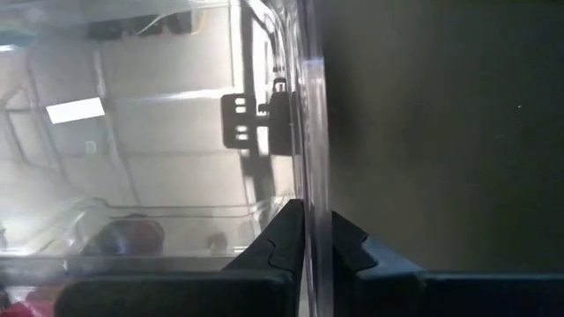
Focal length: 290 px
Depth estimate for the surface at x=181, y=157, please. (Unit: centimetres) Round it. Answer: Maybe 15 centimetres.
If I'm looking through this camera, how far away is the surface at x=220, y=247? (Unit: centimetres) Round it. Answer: 16 centimetres.
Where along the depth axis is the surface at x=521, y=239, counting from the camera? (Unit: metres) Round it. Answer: Maybe 0.15 metres.
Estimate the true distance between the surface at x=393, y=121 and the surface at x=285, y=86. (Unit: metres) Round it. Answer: Somewhere around 0.05 metres.
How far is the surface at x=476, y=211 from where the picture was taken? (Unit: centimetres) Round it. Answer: That's 15 centimetres.
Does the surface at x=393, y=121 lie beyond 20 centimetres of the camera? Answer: No
